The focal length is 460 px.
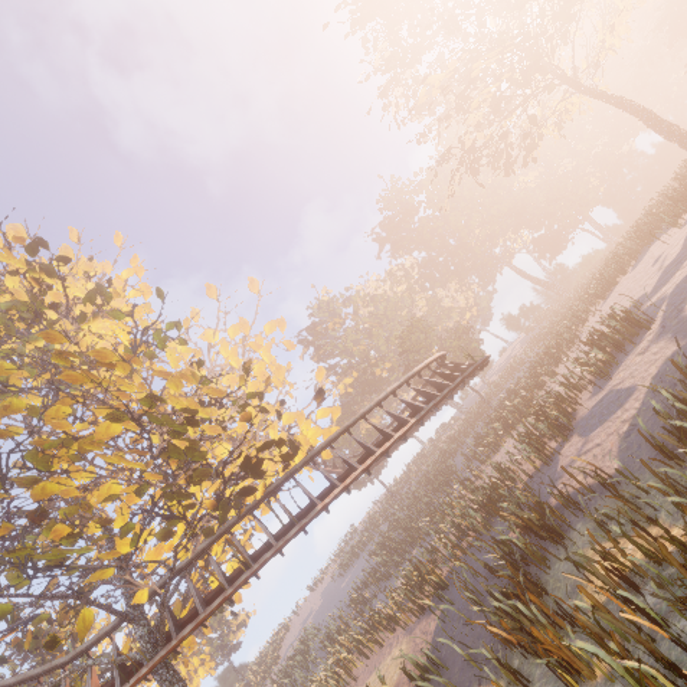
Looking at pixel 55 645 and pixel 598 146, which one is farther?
pixel 598 146

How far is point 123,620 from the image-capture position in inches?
540

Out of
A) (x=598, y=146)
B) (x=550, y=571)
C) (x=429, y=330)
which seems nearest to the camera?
(x=550, y=571)

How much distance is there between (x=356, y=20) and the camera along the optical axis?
31.1 m

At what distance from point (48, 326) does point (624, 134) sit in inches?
3415

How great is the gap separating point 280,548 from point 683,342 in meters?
13.0

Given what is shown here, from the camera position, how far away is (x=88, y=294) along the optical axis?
17261 mm

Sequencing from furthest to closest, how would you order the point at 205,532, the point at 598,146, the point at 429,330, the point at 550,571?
1. the point at 598,146
2. the point at 429,330
3. the point at 205,532
4. the point at 550,571

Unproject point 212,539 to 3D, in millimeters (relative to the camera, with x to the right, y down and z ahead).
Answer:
(-4203, 6401, 15334)

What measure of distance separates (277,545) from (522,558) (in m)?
7.15

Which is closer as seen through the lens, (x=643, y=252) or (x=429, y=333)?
(x=643, y=252)

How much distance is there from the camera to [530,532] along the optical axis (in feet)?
37.7

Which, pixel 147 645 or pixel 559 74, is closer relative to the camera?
pixel 147 645

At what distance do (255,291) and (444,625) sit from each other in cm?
1245

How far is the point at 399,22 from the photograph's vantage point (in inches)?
1192

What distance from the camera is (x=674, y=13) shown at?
42.0m

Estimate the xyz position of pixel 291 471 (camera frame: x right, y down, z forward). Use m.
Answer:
(-1.76, 4.54, 16.42)

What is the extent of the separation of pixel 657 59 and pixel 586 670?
71.1 meters

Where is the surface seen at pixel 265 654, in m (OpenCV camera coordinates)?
(-9.02, 37.11, 55.49)

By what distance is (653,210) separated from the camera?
27.5m

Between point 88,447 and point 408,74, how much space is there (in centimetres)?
3257

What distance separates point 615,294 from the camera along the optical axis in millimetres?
26272

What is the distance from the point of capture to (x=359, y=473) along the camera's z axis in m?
15.3
